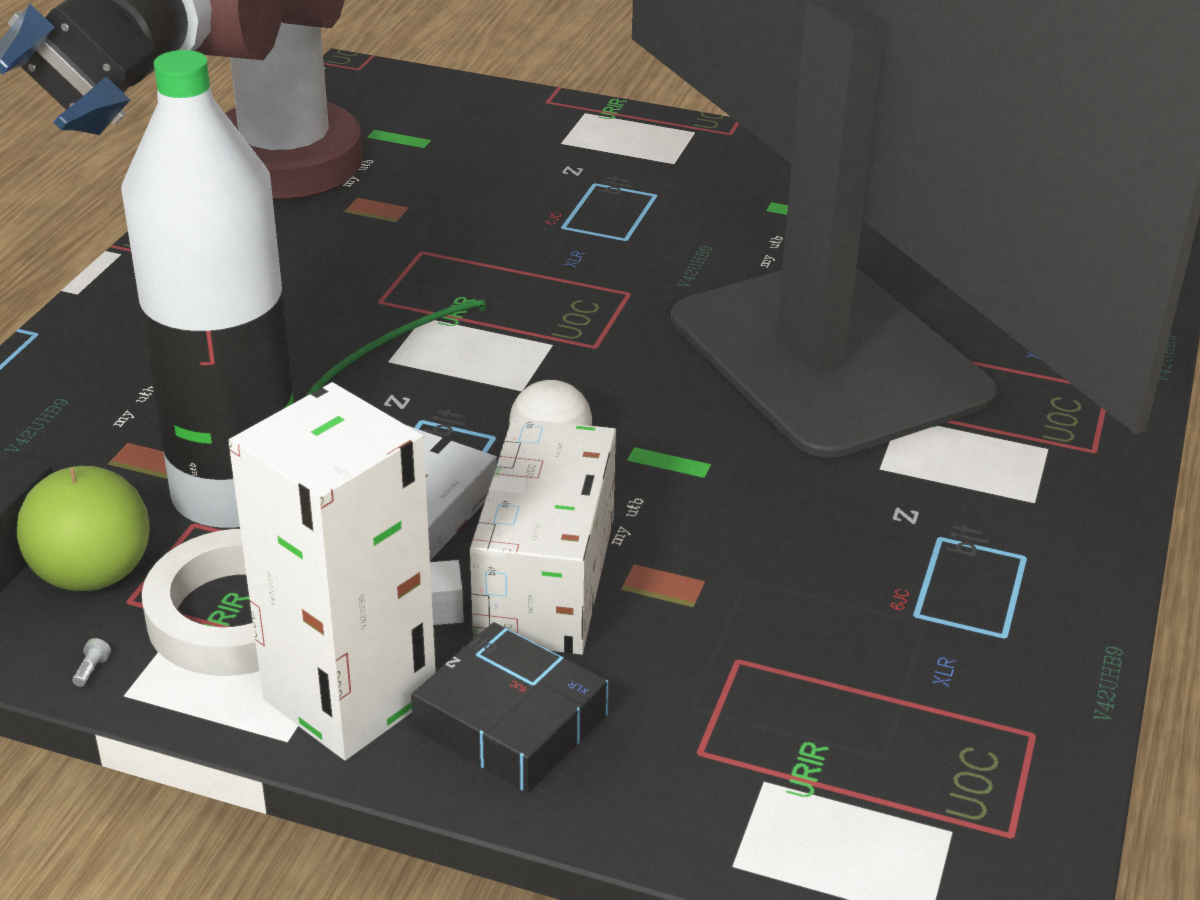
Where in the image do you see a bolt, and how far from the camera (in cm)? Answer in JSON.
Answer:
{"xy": [93, 657], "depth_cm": 107.6}

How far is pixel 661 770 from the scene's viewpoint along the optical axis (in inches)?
40.43

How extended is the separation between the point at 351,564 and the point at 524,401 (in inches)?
11.72

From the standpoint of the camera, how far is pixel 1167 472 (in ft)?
4.125

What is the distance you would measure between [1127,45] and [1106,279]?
13.9cm

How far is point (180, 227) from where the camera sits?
41.53 inches

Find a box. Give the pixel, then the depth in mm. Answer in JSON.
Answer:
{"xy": [544, 533], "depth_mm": 1074}

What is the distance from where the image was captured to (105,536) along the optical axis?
109.9cm

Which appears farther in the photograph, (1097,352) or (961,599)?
(961,599)

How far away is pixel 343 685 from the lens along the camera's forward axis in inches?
39.20

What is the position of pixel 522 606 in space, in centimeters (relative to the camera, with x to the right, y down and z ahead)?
(-4.6, 9.4, 108.4)

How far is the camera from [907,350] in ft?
4.447

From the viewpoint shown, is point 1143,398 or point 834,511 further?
point 834,511

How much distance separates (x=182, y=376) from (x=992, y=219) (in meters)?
0.515

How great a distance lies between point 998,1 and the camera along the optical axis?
1071 millimetres

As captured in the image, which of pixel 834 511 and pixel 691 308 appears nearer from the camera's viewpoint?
pixel 834 511

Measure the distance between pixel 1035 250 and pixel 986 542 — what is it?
20.4 cm

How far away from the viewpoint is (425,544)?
39.32 inches

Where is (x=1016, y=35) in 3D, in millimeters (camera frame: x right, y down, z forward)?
(245, -244, 1065)
